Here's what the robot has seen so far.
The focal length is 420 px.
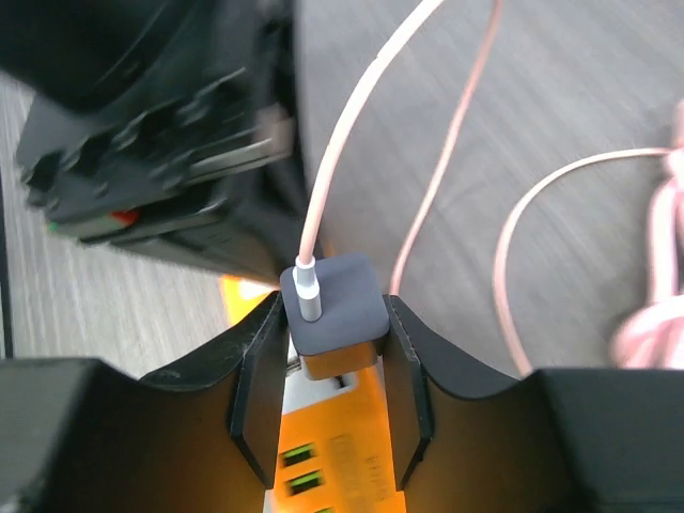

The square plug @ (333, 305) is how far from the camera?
0.127 m
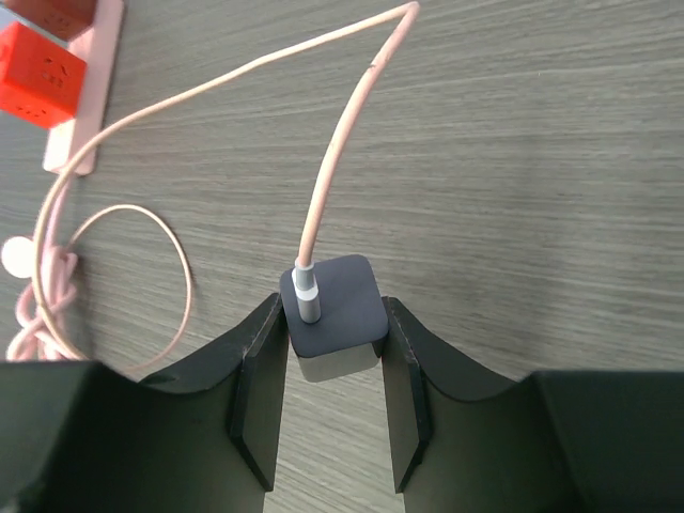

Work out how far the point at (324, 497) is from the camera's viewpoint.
0.209 m
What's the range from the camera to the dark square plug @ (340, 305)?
0.128 m
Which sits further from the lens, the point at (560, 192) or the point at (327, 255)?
the point at (327, 255)
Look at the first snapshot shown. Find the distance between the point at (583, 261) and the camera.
0.197 m
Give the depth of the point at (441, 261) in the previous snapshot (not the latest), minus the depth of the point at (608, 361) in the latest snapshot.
0.045 m
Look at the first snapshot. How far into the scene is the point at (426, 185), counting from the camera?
0.224 m
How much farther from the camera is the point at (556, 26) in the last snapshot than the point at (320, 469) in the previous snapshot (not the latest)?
0.053 m
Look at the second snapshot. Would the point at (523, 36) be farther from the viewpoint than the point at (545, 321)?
yes
